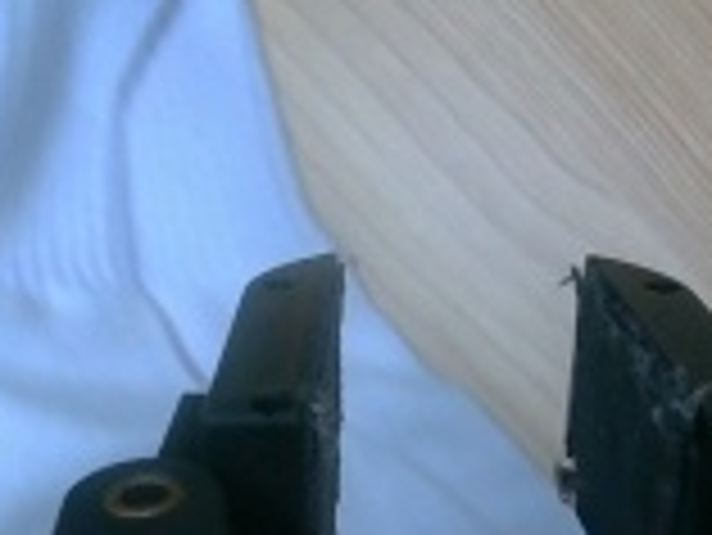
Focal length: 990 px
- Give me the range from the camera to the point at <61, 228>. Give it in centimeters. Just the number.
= 18.5
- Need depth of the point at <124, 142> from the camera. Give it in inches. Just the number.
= 7.6
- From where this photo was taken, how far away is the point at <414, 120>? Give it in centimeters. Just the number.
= 19.9
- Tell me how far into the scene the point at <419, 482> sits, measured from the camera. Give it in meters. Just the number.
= 0.165
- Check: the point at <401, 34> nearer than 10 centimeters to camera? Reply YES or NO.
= NO
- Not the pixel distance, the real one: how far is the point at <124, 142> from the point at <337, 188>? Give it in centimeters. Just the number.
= 4.2
